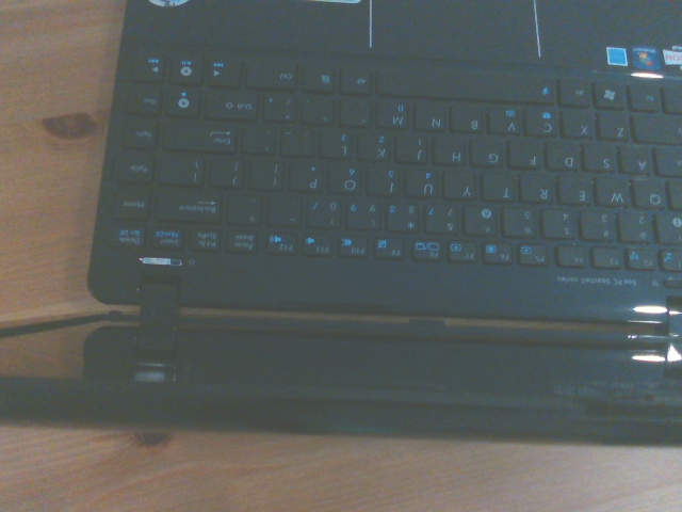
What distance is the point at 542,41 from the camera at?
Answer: I'd say 0.338 m.
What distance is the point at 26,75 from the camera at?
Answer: I'd say 0.328 m.
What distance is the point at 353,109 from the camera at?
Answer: I'd say 0.320 m.
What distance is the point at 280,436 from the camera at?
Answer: I'd say 0.293 m.
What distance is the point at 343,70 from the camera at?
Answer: I'd say 0.326 m.
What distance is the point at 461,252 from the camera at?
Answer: I'd say 0.303 m.
